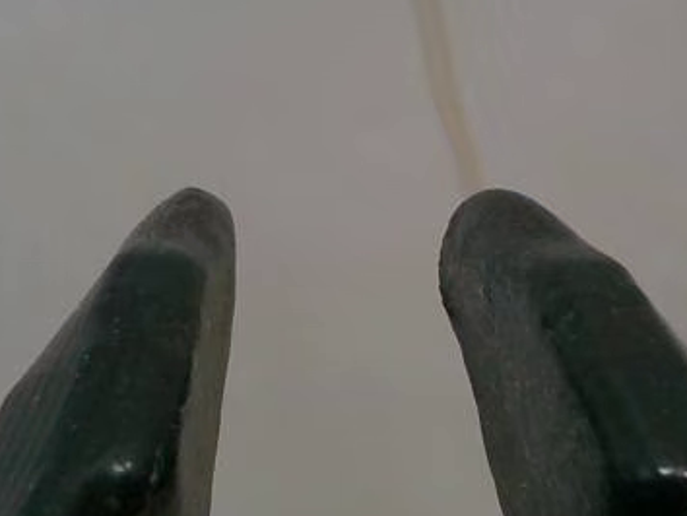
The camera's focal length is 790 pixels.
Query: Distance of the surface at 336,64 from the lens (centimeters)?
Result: 23.3 cm
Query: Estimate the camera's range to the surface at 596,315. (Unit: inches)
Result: 2.7 in
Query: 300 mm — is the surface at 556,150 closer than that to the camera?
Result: Yes
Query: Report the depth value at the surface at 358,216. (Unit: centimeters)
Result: 27.1 cm
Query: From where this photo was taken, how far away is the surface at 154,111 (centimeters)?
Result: 24.5 cm
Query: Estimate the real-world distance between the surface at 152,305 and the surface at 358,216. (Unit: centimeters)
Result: 20.5 cm
